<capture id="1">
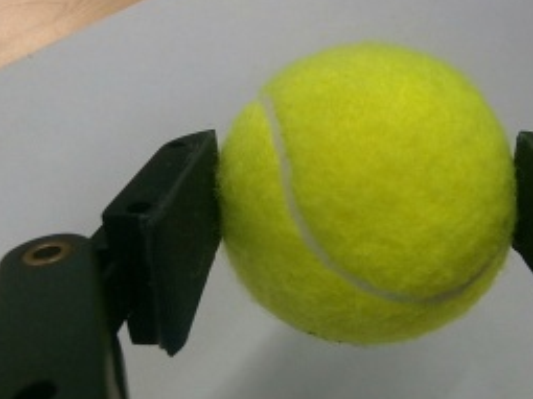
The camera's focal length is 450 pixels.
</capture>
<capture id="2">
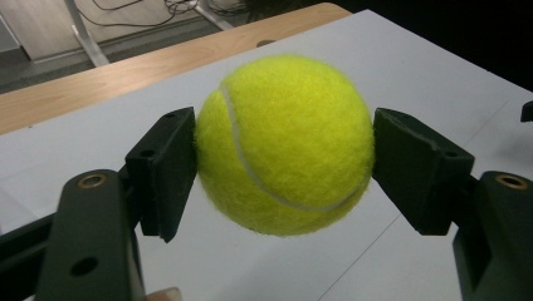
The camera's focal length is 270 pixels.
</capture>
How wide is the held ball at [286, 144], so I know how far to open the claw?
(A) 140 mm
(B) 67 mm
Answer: B
